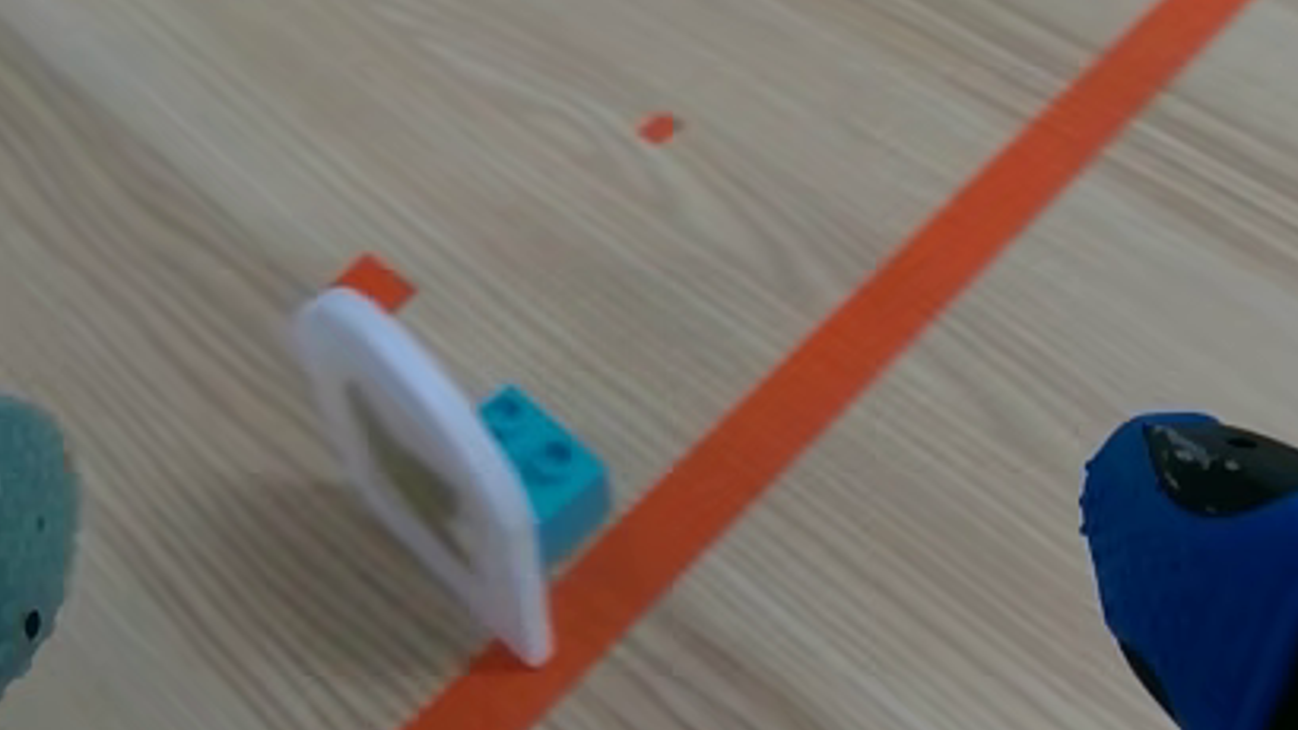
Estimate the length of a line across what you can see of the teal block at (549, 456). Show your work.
Actual size ≈ 3.8 cm
Edge pixels: (520, 387), (586, 542)
Size in the image = √((586 − 520)² + (542 − 387)²) = 168 px
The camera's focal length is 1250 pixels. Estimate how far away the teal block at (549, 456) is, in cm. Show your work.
Distance = focal length × actual size / size in the image = 1250 × 3.8 / 168 = 28.3 cm
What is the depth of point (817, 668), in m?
0.25
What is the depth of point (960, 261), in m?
0.30
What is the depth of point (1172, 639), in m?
0.10
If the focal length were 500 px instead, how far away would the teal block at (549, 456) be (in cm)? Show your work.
Distance = focal length × actual size / size in the image = 500 × 3.8 / 168 = 11.3 cm
